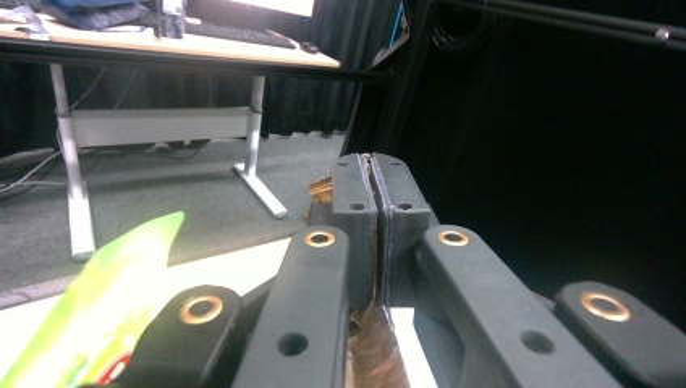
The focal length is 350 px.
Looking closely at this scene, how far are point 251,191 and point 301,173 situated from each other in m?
0.383

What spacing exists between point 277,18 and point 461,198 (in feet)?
4.058

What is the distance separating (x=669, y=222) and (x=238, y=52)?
1.225m

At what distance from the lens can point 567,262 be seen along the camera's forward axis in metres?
1.003

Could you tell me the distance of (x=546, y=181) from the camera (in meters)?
1.038

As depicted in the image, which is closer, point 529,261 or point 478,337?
point 478,337

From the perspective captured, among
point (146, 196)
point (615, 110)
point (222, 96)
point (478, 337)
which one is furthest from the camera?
point (222, 96)

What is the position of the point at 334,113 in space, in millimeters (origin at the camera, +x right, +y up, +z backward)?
(-51, 568, -2504)

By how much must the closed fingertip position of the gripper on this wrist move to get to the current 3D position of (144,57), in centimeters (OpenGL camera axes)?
(-49.1, 34.0, -73.7)

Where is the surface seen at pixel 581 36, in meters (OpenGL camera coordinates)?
(0.638, 0.417, -0.921)

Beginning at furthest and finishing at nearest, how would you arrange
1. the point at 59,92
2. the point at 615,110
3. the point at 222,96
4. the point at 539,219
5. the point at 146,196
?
the point at 222,96 → the point at 146,196 → the point at 59,92 → the point at 539,219 → the point at 615,110

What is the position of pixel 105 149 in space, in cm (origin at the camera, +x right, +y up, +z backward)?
(-120.5, 22.5, -178.0)

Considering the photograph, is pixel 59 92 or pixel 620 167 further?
pixel 59 92

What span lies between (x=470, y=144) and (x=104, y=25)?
117.8 cm

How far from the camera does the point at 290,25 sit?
5.853 ft

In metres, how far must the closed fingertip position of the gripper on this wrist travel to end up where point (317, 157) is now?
2.216

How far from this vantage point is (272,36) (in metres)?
1.413

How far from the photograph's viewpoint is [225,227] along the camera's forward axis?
148.3 cm

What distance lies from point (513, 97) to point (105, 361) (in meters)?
1.192

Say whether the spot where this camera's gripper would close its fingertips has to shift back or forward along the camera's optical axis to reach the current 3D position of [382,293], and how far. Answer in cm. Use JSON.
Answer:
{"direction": "back", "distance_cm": 2.3}

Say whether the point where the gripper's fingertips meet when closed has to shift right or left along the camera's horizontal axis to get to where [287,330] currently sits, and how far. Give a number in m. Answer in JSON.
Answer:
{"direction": "left", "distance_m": 0.019}

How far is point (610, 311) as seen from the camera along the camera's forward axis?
2.32 inches

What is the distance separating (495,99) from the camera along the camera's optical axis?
1134mm

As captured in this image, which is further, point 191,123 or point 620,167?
point 191,123

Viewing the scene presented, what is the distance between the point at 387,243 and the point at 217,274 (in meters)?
0.380

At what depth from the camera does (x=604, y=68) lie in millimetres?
893

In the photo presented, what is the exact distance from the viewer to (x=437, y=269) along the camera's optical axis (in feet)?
0.230
